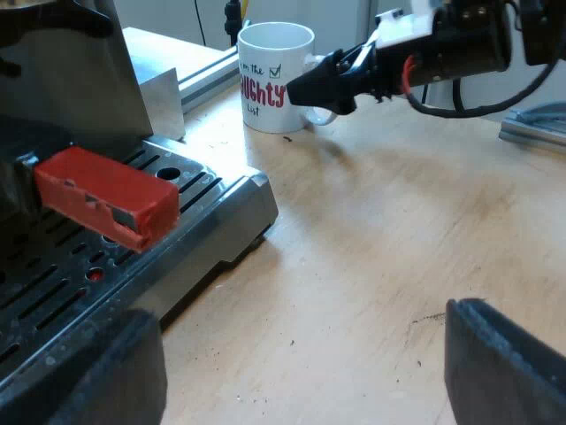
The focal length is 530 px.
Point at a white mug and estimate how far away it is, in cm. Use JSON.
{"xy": [276, 50], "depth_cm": 53.7}
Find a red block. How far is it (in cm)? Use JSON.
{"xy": [118, 201], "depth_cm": 16.7}
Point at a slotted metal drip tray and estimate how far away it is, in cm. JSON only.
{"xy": [64, 272], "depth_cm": 33.6}
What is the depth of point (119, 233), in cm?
17.0
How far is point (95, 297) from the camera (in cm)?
32.1
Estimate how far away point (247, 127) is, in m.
0.606
